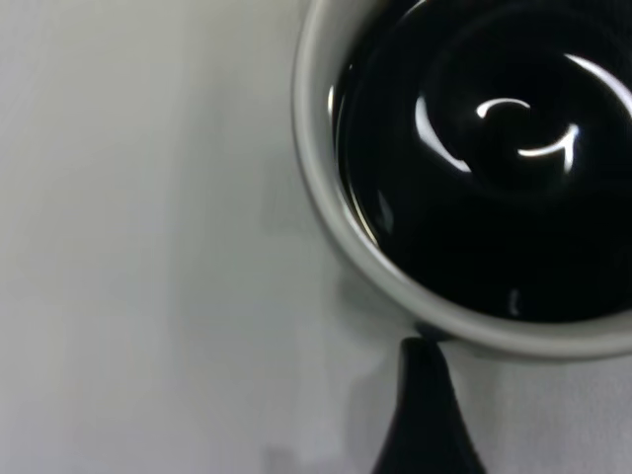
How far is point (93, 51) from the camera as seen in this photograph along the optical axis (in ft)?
0.726

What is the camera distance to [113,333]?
0.698 ft

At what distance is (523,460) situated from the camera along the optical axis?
0.609 feet

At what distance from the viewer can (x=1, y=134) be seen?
226 millimetres

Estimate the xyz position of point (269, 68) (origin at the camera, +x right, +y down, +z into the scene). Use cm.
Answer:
(-1.8, -6.0, 20.8)

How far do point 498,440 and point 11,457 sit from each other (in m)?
0.168

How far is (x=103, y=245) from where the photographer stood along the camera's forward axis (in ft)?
0.708

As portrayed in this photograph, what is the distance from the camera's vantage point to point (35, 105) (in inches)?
8.83

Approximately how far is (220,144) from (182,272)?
4.6cm

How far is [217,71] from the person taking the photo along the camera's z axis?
0.694ft

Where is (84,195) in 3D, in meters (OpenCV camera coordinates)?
(-0.085, -0.018, 0.218)

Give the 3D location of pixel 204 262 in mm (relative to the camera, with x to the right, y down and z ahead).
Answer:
(-41, 6, 208)

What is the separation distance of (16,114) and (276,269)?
11.5 centimetres

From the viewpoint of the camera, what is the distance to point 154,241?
21.2cm

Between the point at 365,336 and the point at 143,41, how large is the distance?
0.130 metres

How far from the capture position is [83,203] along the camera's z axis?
21.8 cm
